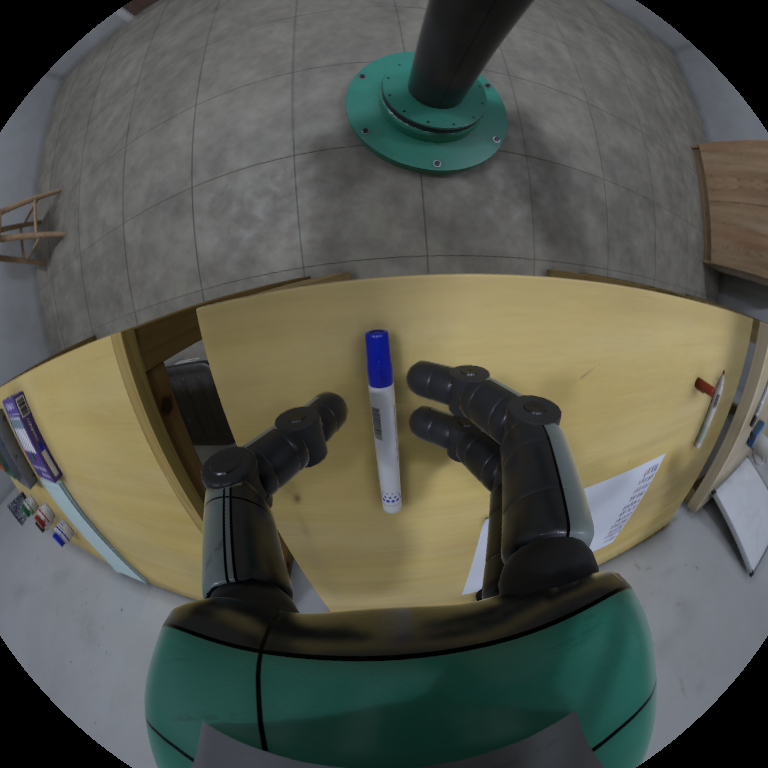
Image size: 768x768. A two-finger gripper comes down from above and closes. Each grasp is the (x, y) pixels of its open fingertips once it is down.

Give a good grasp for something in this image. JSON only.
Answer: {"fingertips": [[358, 435], [412, 430]]}

